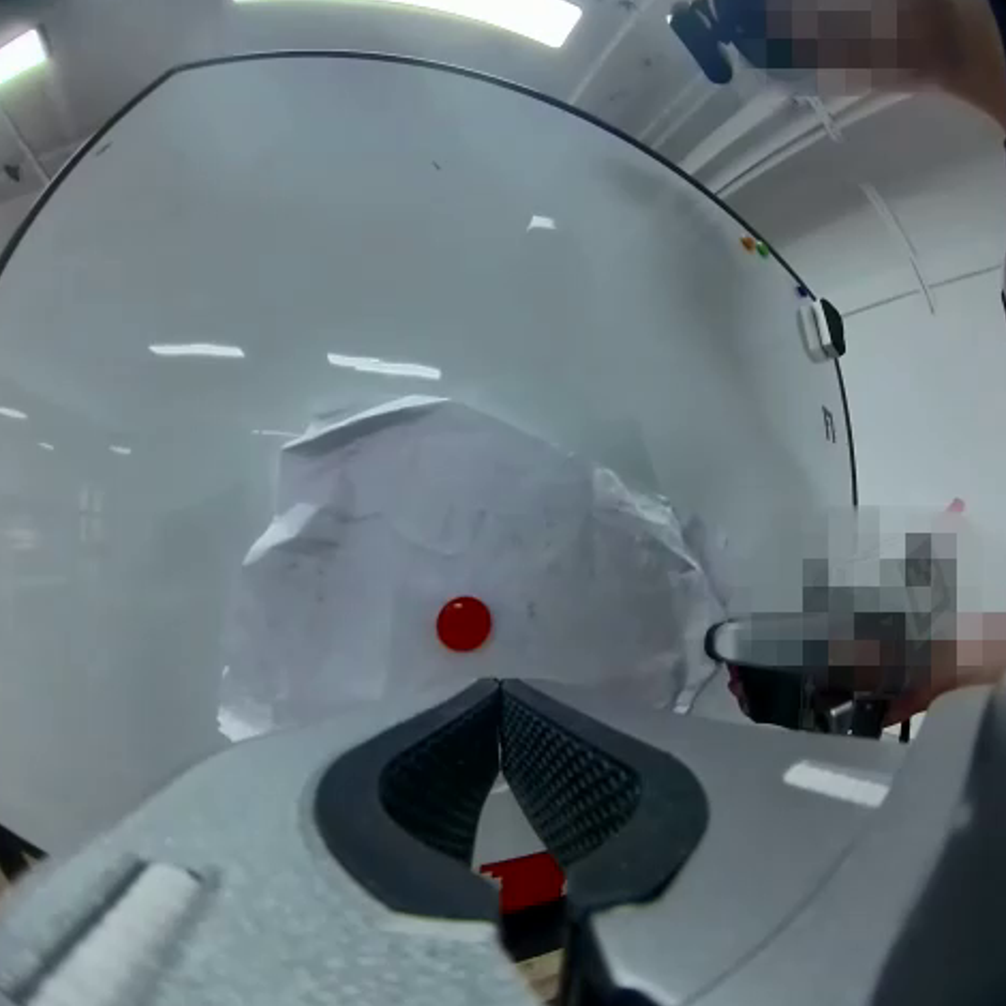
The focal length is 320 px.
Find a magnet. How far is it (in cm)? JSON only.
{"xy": [461, 621], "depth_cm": 17.7}
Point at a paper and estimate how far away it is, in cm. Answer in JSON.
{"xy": [437, 519], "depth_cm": 17.3}
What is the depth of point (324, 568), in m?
0.15
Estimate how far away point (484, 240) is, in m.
0.19
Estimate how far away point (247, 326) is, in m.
0.14
